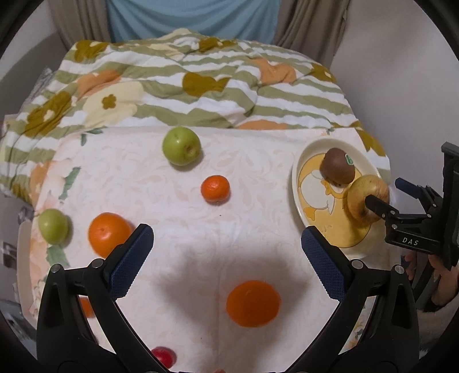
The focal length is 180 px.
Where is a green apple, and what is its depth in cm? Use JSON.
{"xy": [181, 145], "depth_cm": 21.6}
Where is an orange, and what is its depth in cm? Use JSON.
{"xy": [252, 304], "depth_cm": 14.0}
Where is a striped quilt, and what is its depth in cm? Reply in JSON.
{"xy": [201, 86], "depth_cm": 57.0}
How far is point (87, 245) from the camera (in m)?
0.18
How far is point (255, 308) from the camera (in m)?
0.14
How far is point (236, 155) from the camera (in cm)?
26.5
